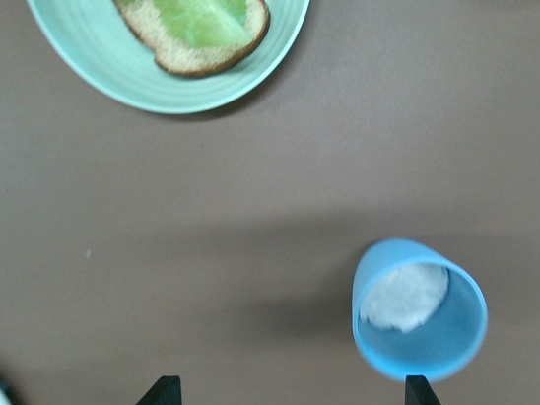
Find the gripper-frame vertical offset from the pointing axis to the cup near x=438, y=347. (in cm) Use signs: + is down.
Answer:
2.2
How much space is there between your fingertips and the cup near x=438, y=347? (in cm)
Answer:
14.1
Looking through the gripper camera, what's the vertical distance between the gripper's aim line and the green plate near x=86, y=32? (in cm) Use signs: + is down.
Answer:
-20.5
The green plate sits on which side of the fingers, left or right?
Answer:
left
